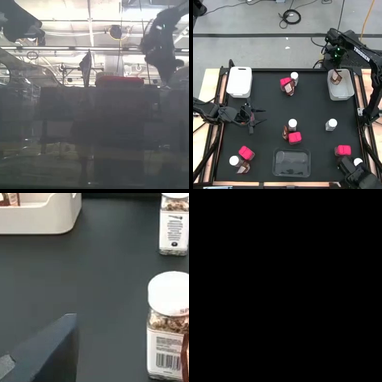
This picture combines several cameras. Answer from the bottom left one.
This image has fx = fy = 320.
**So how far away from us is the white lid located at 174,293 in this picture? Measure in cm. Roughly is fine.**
The depth is 26 centimeters.

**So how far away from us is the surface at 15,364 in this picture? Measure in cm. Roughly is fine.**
The depth is 7 centimeters.

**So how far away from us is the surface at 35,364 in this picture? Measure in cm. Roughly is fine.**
The depth is 7 centimeters.

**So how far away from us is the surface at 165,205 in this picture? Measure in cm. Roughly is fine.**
The depth is 43 centimeters.

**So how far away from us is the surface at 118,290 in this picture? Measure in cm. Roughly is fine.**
The depth is 43 centimeters.

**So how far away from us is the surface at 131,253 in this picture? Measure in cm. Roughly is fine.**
The depth is 49 centimeters.

